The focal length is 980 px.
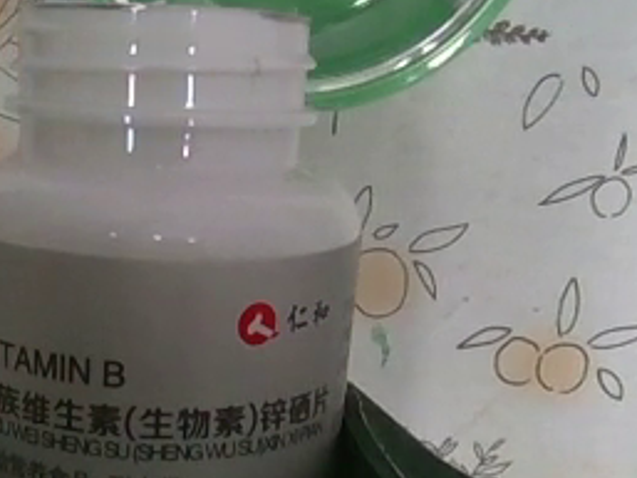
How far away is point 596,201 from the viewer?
0.17 metres

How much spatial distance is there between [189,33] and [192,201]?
1.7 cm

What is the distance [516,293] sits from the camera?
0.18 m

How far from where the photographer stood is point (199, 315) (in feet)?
0.32

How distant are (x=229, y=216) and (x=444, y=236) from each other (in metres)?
0.08

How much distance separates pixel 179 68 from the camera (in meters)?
0.10

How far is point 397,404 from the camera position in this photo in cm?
18.3

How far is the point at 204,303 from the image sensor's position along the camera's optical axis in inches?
3.85

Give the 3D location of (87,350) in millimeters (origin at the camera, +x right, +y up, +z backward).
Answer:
(-24, -11, -97)

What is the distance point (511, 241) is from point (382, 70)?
0.131ft

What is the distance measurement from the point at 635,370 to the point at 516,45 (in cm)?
6.2

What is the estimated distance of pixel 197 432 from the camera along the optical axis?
0.329 ft

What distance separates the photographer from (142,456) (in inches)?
3.92

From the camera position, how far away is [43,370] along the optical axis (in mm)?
98

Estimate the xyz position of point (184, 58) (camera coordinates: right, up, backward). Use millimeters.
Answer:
(-14, 18, -99)

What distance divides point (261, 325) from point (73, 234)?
22 millimetres

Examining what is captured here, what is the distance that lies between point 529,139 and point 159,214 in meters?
0.09

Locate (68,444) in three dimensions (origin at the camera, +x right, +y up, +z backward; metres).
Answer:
(-0.026, -0.022, -0.099)
